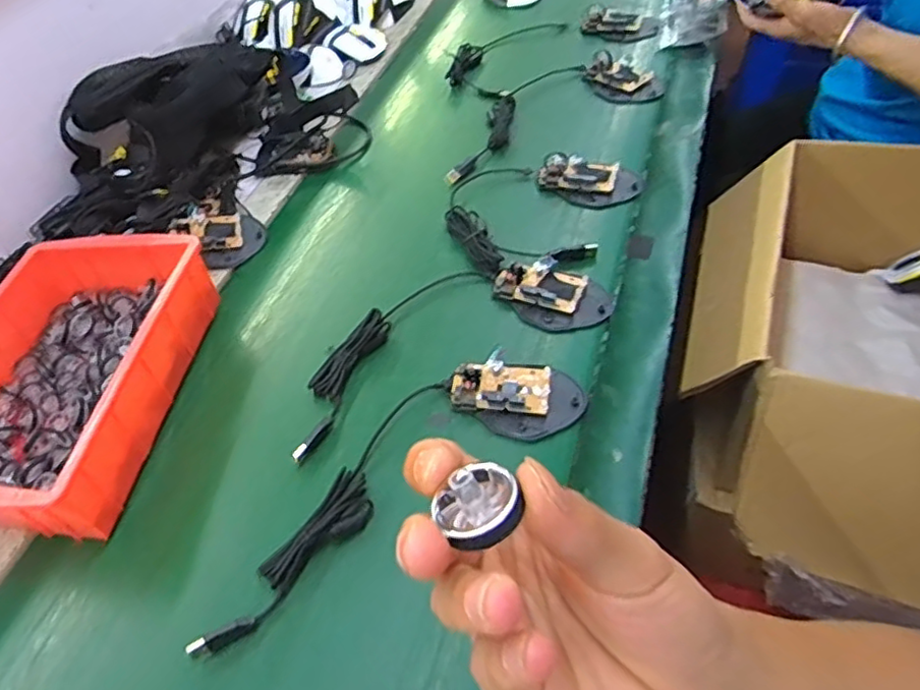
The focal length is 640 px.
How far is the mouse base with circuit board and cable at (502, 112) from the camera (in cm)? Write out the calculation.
Endpoints: (445, 175), (662, 85)
Actual size ≈ 29.5 cm
Apparent size = √((662 − 445)² + (175 − 85)²) = 235 px
Distance = focal length × actual size / apparent size = 640 × 29.5 / 235 = 80.3 cm
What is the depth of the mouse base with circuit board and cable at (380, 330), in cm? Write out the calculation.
Endpoints: (316, 397), (595, 243)
Actual size ≈ 29.4 cm
Apparent size = √((595 − 316)² + (397 − 243)²) = 319 px
Distance = focal length × actual size / apparent size = 640 × 29.4 / 319 = 59.0 cm
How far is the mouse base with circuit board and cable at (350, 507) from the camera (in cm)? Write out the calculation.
Endpoints: (185, 646), (582, 389)
Actual size ≈ 37.4 cm
Apparent size = √((582 − 185)² + (646 − 389)²) = 473 px
Distance = focal length × actual size / apparent size = 640 × 37.4 / 473 = 50.6 cm
